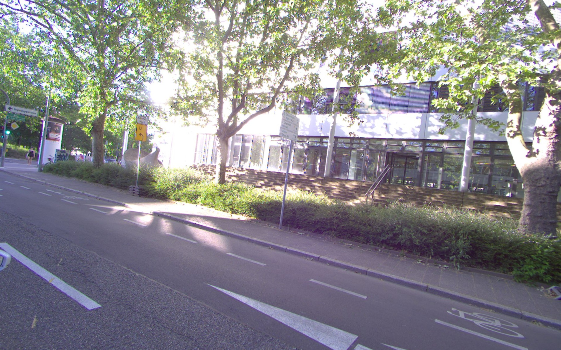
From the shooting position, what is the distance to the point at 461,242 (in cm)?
651

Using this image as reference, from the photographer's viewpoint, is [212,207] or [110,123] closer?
[212,207]

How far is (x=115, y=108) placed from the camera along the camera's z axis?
22.2 meters

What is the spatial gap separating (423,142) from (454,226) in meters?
18.6

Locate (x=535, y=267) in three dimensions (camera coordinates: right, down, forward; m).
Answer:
(5.35, 1.87, 6.00)

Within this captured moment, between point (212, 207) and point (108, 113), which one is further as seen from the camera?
point (108, 113)

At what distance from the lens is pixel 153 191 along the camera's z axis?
12708 mm

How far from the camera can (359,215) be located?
877 cm

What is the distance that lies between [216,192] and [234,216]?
1.41 m

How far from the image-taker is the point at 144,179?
1365cm

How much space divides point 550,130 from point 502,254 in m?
2.92

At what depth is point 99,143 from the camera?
1721 centimetres

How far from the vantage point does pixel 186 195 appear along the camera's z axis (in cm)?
1196

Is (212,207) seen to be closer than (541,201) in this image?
No

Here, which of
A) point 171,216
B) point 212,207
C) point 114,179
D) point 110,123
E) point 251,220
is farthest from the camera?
point 110,123

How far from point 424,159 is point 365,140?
4266 millimetres

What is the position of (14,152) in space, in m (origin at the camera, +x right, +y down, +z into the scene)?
(-34.47, -2.81, 37.62)

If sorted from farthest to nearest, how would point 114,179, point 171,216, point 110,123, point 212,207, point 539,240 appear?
point 110,123, point 114,179, point 212,207, point 171,216, point 539,240

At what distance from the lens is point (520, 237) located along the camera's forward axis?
252 inches

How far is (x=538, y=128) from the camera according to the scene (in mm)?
6869

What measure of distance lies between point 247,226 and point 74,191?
29.3ft

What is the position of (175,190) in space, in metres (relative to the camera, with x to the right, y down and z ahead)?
(-4.52, 0.64, 12.42)

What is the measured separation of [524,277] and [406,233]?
8.06 ft
